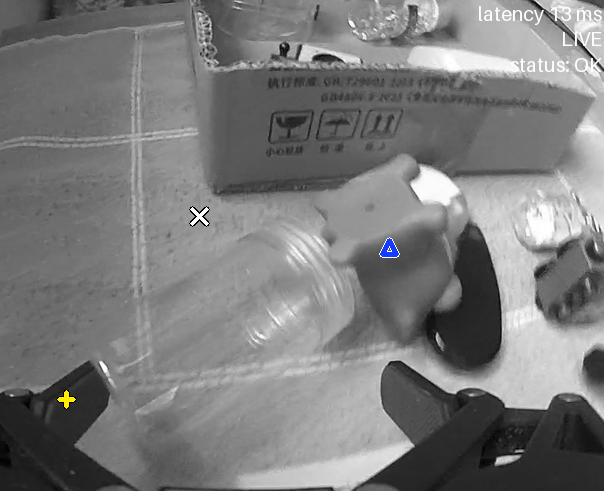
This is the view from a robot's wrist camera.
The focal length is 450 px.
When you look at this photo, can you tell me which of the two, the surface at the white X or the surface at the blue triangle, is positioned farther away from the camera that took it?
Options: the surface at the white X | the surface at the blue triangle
the surface at the white X
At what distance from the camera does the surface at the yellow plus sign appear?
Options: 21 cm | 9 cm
9 cm
